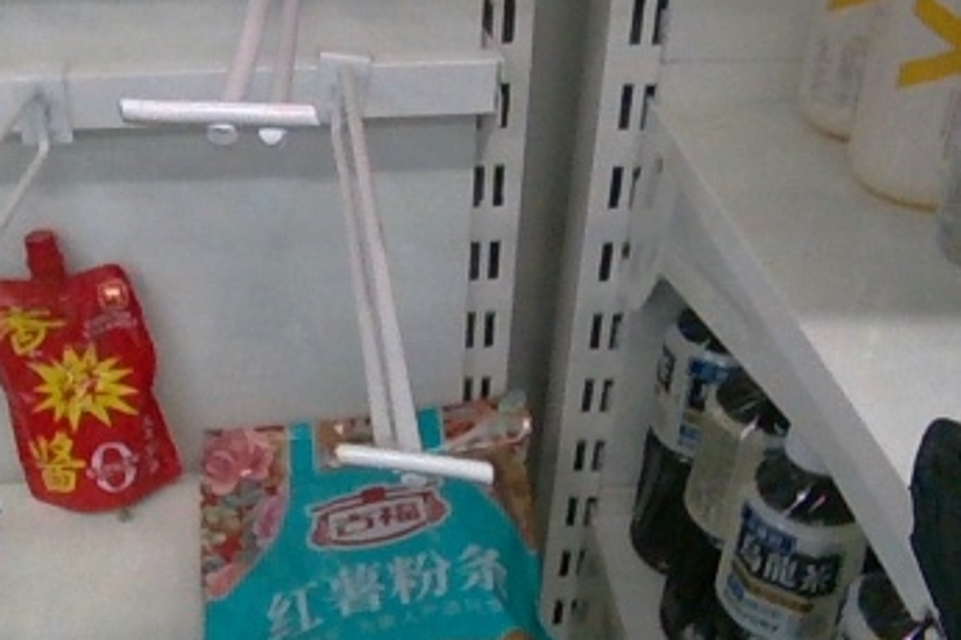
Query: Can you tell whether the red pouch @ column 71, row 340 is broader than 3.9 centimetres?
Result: Yes.
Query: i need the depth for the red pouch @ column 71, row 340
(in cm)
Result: 63.4
